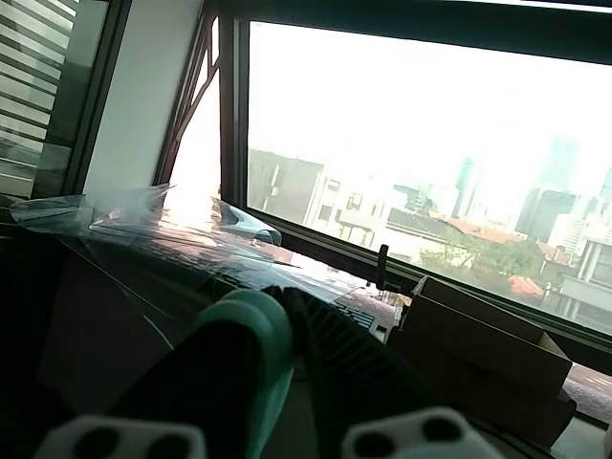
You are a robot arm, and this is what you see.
**Question:** what is distance between the cardboard box at (478, 355) and the spot at (83, 316)
(in millimetres)
**Answer:** 673 mm

**Question:** The spot at (130, 246) — depth? (in millimetres)
**Answer:** 752 mm

**Question:** The spot at (298, 180) or the cardboard box at (478, 355): which one is farther away from the camera?
**Answer:** The spot at (298, 180)

**Question:** Compared with the spot at (569, 285), is the spot at (121, 266) farther from the camera? Answer yes or no.
**Answer:** No

**Question:** How much distance lies between the spot at (121, 266) and the spot at (298, 180), point to point? (in millimetres)
**Answer:** 535 mm

**Question:** The spot at (359, 239) and the spot at (43, 216): which of them is farther from the lens?
**Answer:** The spot at (359, 239)

**Question:** the camera and the spot at (83, 316) more than 2000 mm apart? Answer yes or no.
**Answer:** No

